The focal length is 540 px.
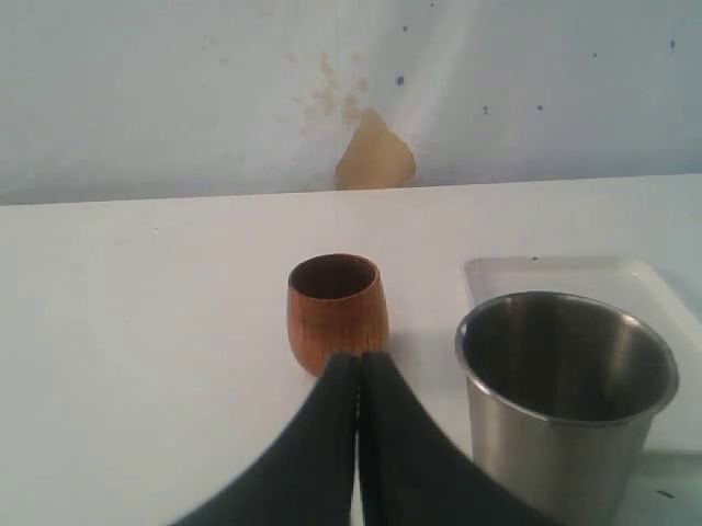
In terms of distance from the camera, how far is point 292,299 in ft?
1.210

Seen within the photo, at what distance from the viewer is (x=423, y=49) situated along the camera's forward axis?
2.077ft

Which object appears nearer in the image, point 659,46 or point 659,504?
point 659,504

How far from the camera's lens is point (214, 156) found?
0.714 metres

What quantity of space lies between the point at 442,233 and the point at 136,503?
390 mm

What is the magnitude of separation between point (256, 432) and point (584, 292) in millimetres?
313

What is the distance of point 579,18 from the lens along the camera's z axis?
0.613 m

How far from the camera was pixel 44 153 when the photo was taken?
708 mm

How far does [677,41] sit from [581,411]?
0.514 meters

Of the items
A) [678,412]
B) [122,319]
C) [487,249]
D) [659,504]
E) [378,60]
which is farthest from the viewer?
[378,60]

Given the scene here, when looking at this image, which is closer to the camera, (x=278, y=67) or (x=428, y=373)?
(x=428, y=373)

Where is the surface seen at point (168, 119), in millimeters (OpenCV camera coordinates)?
(-227, -150, 683)

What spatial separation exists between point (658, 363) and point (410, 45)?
472mm

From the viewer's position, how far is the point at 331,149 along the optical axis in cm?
70.8

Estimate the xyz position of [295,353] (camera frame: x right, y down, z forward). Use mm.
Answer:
(-39, 84, 395)

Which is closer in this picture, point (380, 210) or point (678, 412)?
point (678, 412)

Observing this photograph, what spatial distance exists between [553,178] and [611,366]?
0.486 meters

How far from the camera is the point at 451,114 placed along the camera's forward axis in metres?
0.682

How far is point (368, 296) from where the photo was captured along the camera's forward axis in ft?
1.194

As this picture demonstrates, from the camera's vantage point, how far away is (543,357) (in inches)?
12.71

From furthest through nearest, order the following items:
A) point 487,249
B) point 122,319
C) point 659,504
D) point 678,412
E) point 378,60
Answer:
point 378,60 → point 487,249 → point 122,319 → point 678,412 → point 659,504

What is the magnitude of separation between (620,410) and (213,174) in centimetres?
57.8

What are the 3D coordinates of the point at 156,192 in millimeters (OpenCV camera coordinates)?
(-266, -64, 749)
